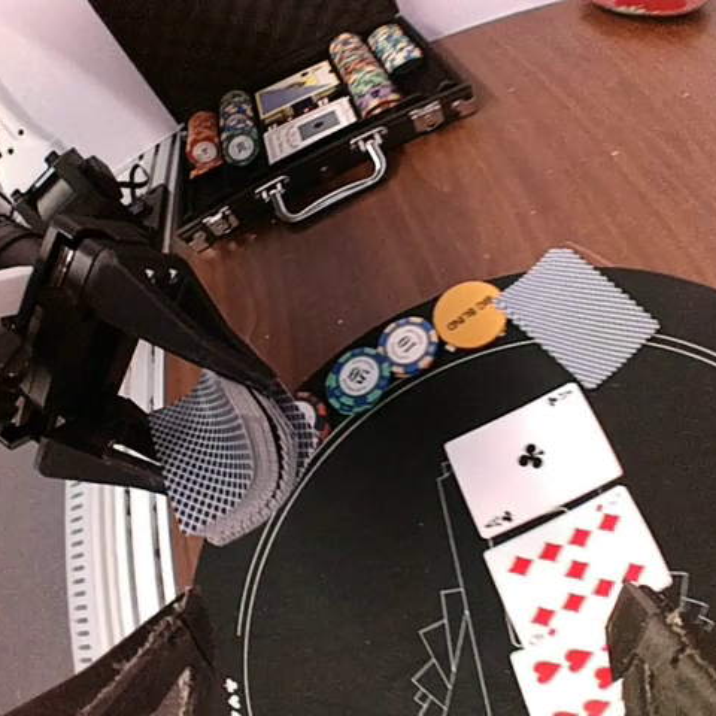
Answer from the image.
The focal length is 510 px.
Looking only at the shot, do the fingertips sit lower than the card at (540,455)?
Yes.
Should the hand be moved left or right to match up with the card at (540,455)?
Going by the photo, right.
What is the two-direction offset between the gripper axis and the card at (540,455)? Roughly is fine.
Go 3 inches to the right and 3 inches down.
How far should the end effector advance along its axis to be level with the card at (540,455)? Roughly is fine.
I'd say 6 inches.
